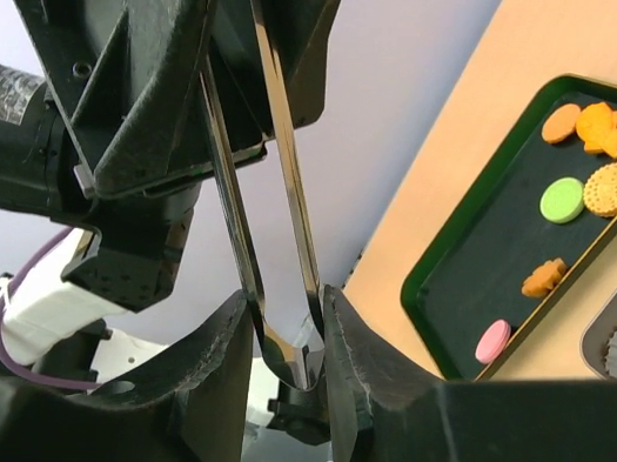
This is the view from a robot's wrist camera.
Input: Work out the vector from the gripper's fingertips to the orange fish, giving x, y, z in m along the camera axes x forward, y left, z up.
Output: (0.260, -0.272, 0.116)
